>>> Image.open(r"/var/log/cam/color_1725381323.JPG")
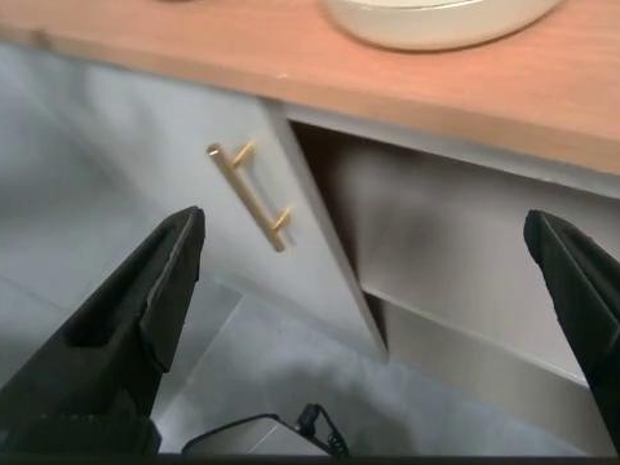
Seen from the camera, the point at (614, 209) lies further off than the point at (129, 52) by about 19.0 centimetres.
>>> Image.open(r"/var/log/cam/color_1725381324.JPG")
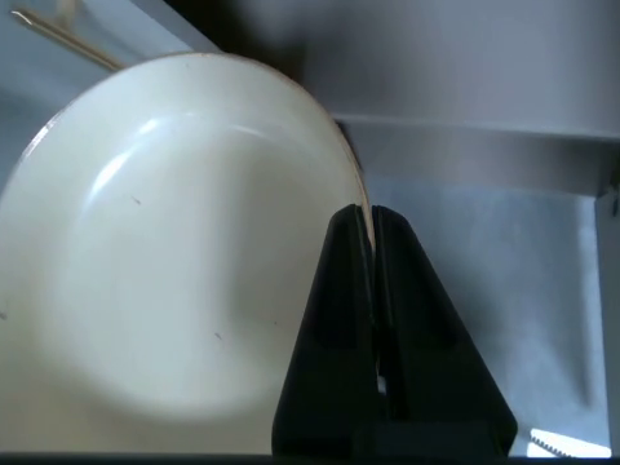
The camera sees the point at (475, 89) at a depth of 44.4 centimetres.
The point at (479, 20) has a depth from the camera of 45.2 centimetres.
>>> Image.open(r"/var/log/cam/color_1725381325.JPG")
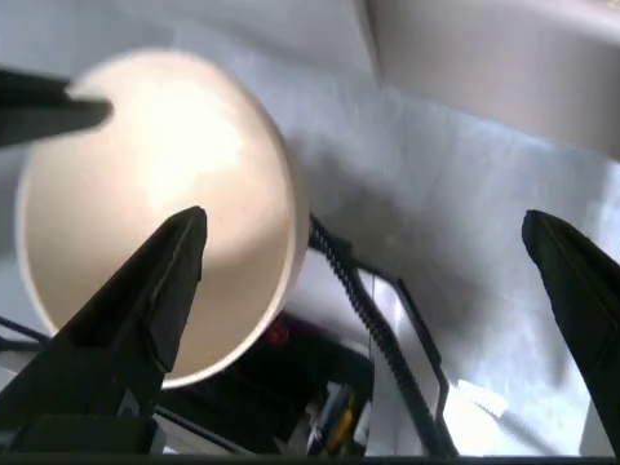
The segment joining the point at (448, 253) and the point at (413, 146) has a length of 19.1 centimetres.
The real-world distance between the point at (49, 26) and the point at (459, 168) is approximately 61.8 centimetres.
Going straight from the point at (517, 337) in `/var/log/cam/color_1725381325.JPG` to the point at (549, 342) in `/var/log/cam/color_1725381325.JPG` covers 4.9 centimetres.
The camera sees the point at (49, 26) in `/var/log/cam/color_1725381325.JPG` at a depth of 57.1 centimetres.
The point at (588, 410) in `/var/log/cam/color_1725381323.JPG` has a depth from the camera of 64.5 centimetres.
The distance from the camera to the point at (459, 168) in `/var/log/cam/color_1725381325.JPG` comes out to 69.1 centimetres.
